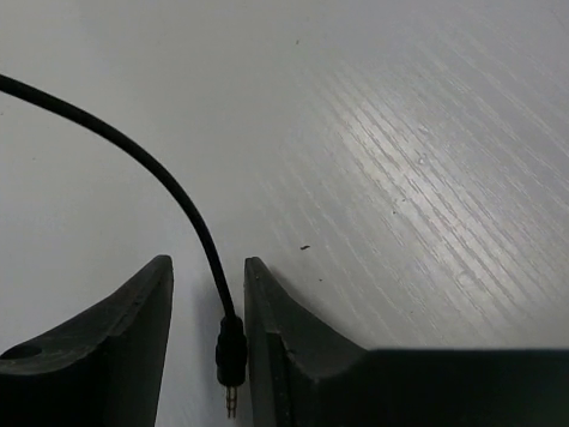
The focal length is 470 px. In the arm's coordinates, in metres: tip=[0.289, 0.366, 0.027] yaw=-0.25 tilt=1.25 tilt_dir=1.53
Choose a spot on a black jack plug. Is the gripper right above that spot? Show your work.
Black jack plug: pixel (231, 358)
Spot straight below the gripper: (218, 271)
Error right in the picture ≈ 0.006 m
Error up in the picture ≈ -0.027 m
Picture right, in the arm's axes = (cos(yaw), sin(yaw)) = (cos(-0.25), sin(-0.25)) = (0.969, -0.247)
Picture up, in the arm's axes = (-sin(yaw), cos(yaw)) = (0.247, 0.969)
Move = error right × picture right + error up × picture up = 0.006 × (0.969, -0.247) + (-0.027) × (0.247, 0.969) = (-0.001, -0.028) m
Goal = tip + move = (0.289, 0.366) + (-0.001, -0.028) = (0.288, 0.338) m
Distance to move = √((-0.001)² + (-0.028)²) = 0.028 m
Lined up (within 0.02 m)? 0.028 ≥ 0.02, so no
